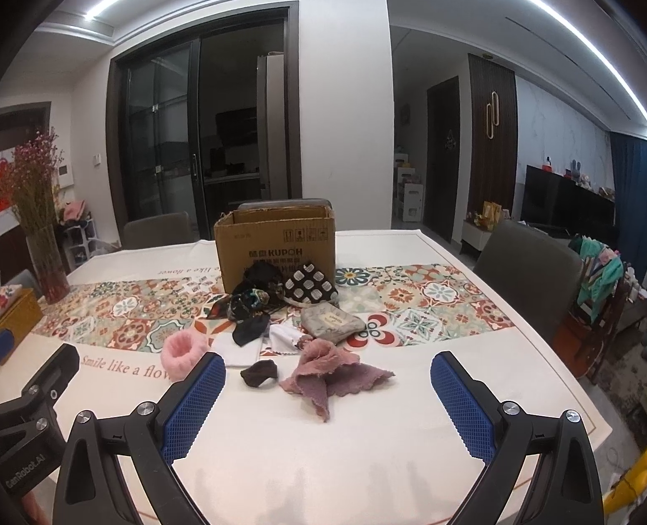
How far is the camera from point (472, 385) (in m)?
0.074

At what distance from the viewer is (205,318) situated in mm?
446

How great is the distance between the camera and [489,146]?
82.92 inches

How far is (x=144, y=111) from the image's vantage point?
1376 mm

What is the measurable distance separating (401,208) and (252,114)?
2.633m

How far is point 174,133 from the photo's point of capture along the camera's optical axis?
1487mm

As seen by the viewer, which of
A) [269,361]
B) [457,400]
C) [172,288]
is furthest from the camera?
[172,288]

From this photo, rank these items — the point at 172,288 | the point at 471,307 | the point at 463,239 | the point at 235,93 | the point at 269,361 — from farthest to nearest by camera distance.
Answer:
1. the point at 235,93
2. the point at 463,239
3. the point at 172,288
4. the point at 471,307
5. the point at 269,361

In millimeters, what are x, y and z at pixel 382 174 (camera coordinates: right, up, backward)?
(378, 574, -1576)

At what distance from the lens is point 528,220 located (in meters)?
2.335

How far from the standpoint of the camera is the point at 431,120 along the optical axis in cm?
304.8

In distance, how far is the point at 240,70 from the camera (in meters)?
2.666

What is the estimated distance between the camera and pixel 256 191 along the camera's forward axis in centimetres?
349.0

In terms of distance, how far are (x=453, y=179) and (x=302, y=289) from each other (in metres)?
2.955

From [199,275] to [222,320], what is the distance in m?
0.240

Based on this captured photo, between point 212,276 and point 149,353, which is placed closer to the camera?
point 149,353

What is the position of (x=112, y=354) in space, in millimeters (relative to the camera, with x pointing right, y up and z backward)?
(-390, -160, -331)

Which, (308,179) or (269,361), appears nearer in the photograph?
(269,361)

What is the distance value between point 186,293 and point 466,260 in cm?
263.6

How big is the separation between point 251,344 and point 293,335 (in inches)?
2.73

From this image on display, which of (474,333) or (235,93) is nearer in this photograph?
(474,333)

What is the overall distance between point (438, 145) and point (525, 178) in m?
1.263

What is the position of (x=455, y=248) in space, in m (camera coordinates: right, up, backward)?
(1.549, 0.188, -2.740)
